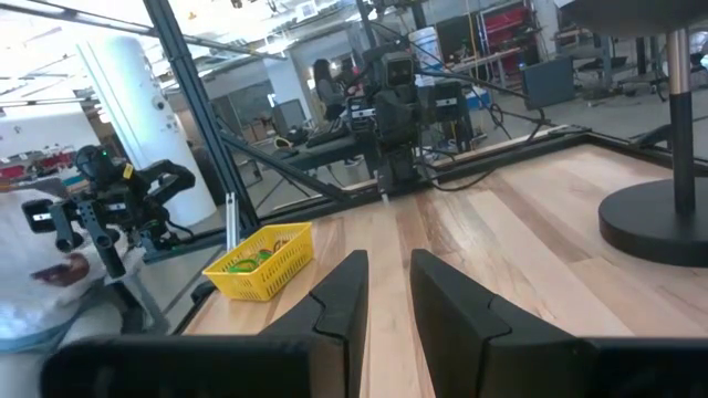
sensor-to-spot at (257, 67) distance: 4.59m
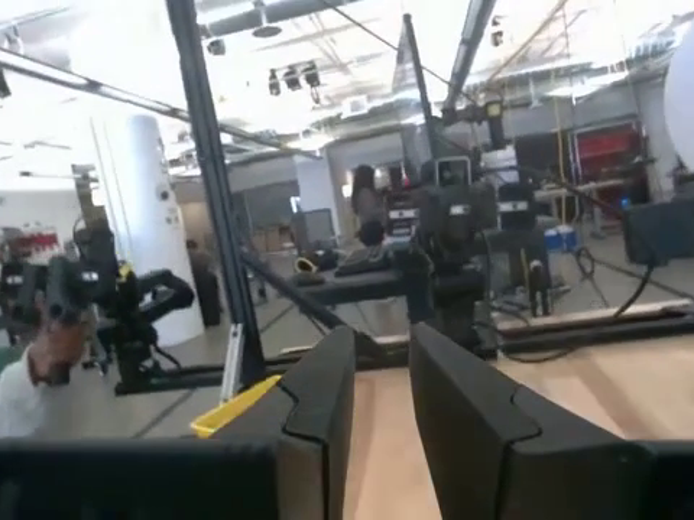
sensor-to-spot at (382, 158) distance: 4.82m
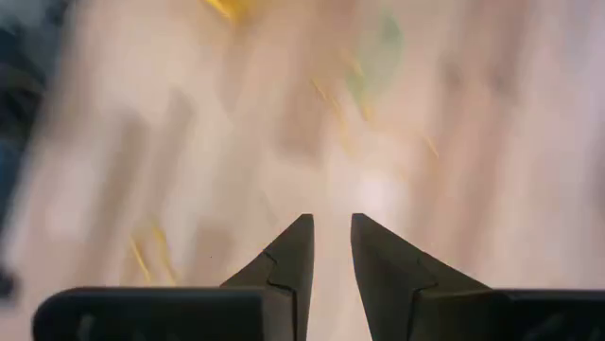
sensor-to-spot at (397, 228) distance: 0.27m
